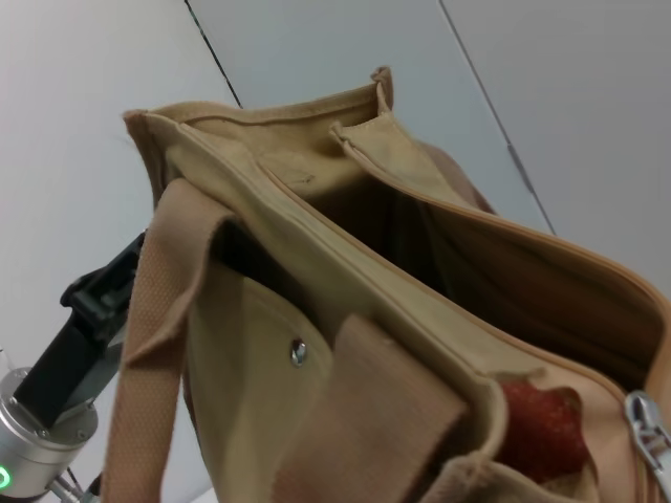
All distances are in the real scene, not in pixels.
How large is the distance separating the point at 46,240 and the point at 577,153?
1.843ft

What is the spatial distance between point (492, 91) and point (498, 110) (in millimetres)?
17

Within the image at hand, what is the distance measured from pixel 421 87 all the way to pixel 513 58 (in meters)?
0.103

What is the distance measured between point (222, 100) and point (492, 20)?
0.427 metres

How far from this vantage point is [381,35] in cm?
61.4

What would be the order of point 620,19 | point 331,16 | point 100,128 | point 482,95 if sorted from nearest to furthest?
1. point 620,19
2. point 482,95
3. point 331,16
4. point 100,128

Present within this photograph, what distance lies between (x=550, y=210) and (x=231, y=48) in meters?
0.469

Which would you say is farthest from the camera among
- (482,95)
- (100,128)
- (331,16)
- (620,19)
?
(100,128)

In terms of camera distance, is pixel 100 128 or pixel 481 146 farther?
pixel 100 128

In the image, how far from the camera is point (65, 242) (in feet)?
2.382

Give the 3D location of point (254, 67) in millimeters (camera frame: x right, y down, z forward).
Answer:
(-111, -231, 795)

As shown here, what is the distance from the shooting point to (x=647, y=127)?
1.541 feet

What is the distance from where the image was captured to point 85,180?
2.448 ft

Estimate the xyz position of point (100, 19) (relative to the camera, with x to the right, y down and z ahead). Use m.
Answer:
(-0.296, -0.285, 0.782)

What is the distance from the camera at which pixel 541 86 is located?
0.514m

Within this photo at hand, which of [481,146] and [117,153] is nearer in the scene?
[481,146]

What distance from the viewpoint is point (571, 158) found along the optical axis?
1.709 ft

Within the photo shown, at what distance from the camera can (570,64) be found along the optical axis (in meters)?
0.490

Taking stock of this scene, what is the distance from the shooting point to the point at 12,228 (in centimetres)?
70.2

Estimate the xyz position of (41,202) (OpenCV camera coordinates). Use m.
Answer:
(-0.339, -0.057, 0.720)

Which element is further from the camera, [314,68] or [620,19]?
[314,68]

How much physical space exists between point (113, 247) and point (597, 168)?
53.3cm

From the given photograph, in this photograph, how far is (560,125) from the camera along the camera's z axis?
515 millimetres
